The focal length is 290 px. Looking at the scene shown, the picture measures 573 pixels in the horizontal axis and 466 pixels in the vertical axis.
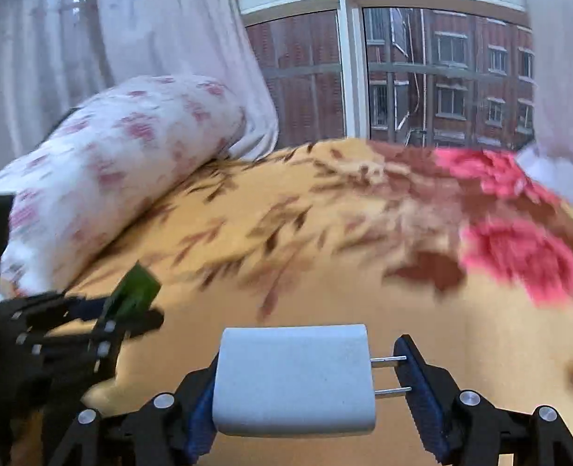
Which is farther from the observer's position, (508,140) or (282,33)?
(282,33)

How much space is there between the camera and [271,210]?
47.1cm

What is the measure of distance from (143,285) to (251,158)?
1.945 ft

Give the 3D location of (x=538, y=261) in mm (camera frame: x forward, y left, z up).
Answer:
(276, -338, -25)

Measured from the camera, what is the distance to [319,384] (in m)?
0.079

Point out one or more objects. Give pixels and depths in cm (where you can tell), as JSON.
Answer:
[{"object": "window", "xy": [395, 74]}, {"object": "green bottle", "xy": [136, 294], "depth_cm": 18.5}, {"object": "charger", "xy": [295, 380], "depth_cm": 8.0}]

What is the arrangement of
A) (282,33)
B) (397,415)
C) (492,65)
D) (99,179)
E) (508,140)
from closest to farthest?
(397,415)
(99,179)
(492,65)
(508,140)
(282,33)

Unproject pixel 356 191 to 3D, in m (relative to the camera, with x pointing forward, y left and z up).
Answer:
(0.504, -0.124, 0.077)

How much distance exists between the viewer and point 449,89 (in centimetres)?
60.3

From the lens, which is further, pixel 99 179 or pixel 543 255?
pixel 99 179

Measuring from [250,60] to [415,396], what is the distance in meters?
0.759

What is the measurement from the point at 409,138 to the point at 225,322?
0.704 metres

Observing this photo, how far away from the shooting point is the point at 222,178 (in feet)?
2.126

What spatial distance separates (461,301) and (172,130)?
582 mm

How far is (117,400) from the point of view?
0.202 metres

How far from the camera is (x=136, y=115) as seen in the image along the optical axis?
0.483 m

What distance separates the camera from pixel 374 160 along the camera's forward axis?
607mm

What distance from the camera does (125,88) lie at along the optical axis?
55.8cm
